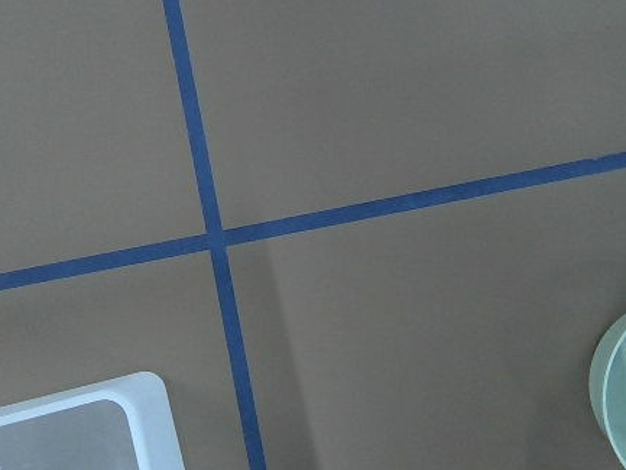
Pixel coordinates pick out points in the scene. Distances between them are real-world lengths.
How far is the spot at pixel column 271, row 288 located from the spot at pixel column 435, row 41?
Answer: 17.9 centimeters
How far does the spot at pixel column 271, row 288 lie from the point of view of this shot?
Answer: 40.2 centimeters
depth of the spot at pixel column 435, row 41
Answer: 40.6 centimeters
